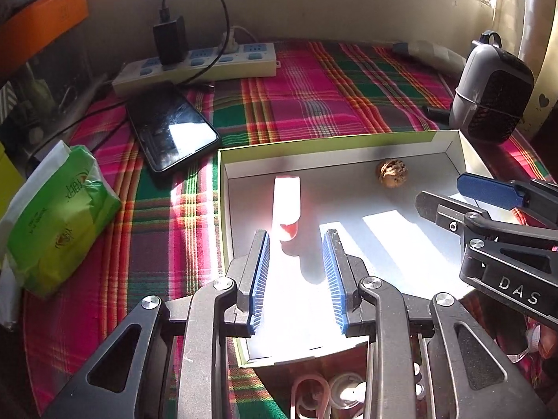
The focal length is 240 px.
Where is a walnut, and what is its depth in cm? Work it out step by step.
Position in the image: (391, 171)
Endpoints: (392, 158), (392, 188)
Span in pixels = 188 − 158 = 30 px
Actual span ≈ 2.5 cm
Depth = focal length × actual span / span in pixels = 240 × 2.5 / 30 = 20.0 cm
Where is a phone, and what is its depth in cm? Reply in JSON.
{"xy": [172, 133], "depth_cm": 22.4}
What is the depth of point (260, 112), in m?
0.263
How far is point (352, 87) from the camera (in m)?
0.319
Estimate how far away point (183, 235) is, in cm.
16.8
